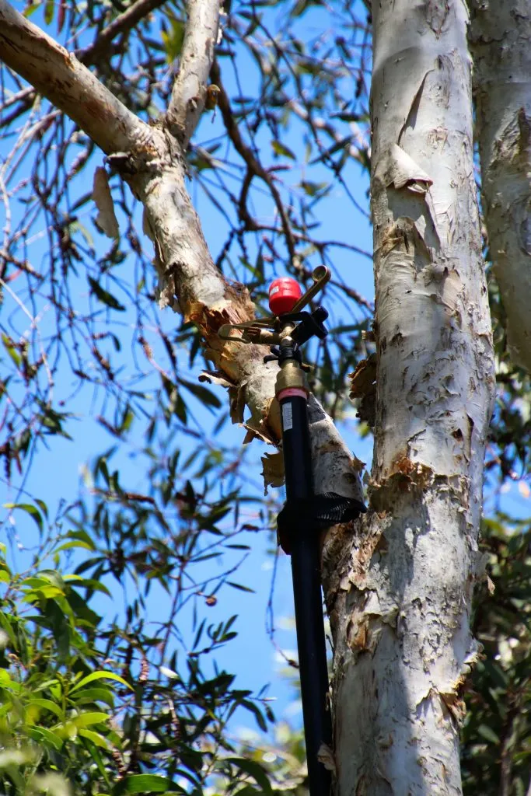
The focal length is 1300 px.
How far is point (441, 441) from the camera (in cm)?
138.1
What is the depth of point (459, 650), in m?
1.316
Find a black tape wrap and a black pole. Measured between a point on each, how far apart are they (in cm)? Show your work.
Black tape wrap: at (316, 515), depth ≈ 146.4 cm
Black pole: at (307, 590), depth ≈ 145.1 cm
Offset across the image ≈ 8.3 cm
Depth offset = 146.4 − 145.1 = 1.3 cm
Total distance = √(offset across the image² + depth offset²) = √(8.3² + 1.3²) = 8.4 cm
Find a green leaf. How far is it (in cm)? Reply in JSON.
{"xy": [99, 677], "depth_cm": 173.3}
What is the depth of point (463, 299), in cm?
145.6
